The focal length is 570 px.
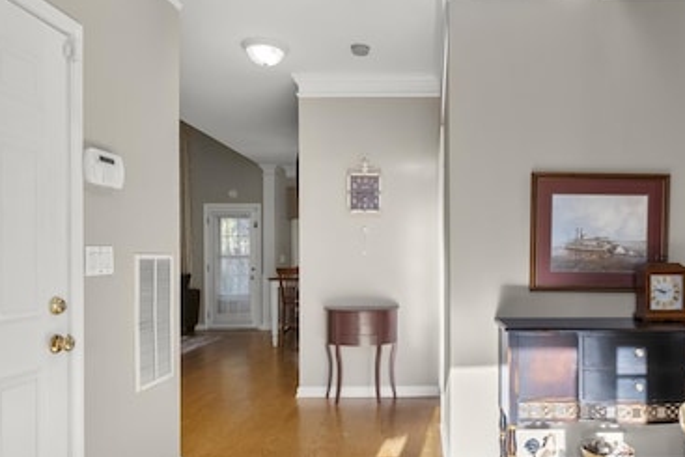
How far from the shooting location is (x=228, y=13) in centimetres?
383

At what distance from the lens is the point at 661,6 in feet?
8.89

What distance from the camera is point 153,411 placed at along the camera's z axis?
2875 mm

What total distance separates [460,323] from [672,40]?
1.78 m

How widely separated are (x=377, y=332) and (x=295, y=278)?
10.8ft

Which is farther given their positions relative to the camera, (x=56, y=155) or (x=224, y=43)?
(x=224, y=43)

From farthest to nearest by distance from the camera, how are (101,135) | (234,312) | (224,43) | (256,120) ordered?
(234,312) → (256,120) → (224,43) → (101,135)

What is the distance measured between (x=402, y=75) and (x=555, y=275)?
257 cm

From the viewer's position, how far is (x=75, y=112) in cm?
237

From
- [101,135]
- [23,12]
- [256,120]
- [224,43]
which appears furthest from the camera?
[256,120]

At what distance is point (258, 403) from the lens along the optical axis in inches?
184

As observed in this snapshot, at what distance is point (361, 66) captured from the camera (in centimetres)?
462

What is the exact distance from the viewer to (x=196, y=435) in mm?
3860

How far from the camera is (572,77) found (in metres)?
2.77

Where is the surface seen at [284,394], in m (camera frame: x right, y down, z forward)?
(-0.47, 1.43, 4.97)

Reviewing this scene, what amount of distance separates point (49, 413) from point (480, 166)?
6.77ft

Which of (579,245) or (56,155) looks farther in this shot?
(579,245)

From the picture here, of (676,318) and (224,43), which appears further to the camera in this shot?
(224,43)

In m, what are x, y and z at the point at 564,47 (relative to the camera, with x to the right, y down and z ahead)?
(1.12, -0.91, 2.79)

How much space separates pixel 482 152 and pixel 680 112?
1016 mm

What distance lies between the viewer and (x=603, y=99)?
2737 mm

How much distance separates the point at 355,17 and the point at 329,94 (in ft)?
4.18

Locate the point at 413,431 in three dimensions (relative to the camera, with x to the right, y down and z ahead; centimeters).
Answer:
(48, 135, 368)
